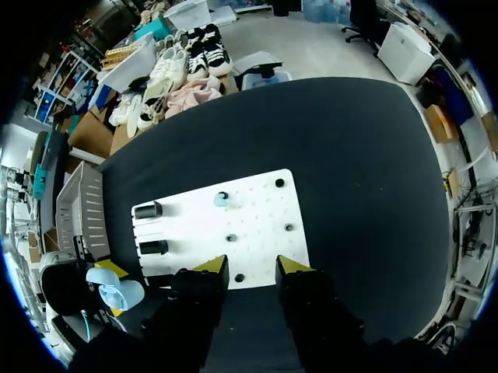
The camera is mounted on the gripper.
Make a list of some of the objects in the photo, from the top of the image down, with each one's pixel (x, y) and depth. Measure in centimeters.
clear plastic bin: [250, 81], 89.0 cm
pink shoe: [193, 98], 46.1 cm
white sneaker: [135, 109], 57.0 cm
white sneaker: [152, 112], 52.2 cm
cardboard box: [120, 139], 61.3 cm
white pegboard: [254, 220], 22.2 cm

